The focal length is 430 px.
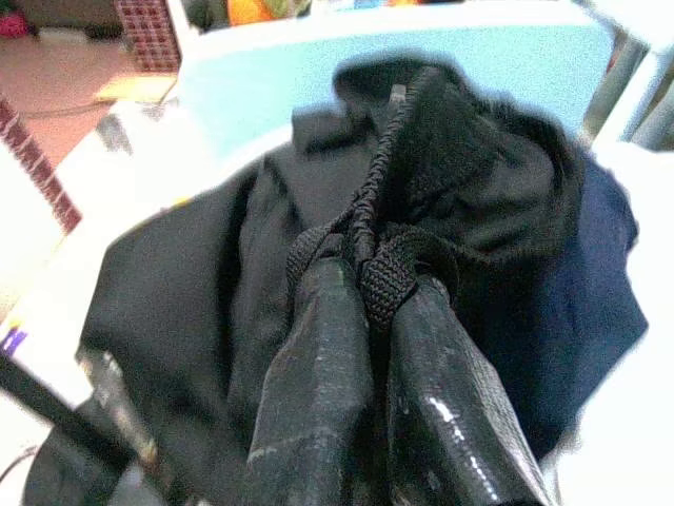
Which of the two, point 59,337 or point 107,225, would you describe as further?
point 107,225

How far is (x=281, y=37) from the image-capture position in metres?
0.339

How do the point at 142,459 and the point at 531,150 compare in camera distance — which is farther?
the point at 142,459

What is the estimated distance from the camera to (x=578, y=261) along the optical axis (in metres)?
0.185

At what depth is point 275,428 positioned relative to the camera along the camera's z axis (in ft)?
0.171

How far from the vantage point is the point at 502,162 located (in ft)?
0.439

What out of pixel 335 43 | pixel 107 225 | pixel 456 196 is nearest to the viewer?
pixel 456 196

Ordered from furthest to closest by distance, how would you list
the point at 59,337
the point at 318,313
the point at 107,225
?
the point at 107,225, the point at 59,337, the point at 318,313

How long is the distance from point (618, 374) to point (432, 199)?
12.9 cm

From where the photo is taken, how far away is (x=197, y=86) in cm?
34.8

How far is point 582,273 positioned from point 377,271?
148 millimetres

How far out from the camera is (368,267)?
2.88 inches

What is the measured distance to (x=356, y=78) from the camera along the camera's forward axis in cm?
32.2

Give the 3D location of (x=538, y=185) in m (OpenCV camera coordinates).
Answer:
(0.060, -0.020, 0.129)

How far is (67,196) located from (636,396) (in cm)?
116.2

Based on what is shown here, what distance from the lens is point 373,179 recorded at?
0.091 meters

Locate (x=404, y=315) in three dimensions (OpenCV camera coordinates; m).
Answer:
(0.010, 0.010, 0.066)

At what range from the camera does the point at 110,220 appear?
1076 millimetres

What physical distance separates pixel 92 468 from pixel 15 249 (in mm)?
522

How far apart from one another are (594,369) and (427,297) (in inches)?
5.70

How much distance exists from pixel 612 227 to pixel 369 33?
23.9 centimetres

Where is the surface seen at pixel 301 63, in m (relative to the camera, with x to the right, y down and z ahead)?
(-0.031, -0.153, 0.346)

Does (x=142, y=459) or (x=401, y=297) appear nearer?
(x=401, y=297)
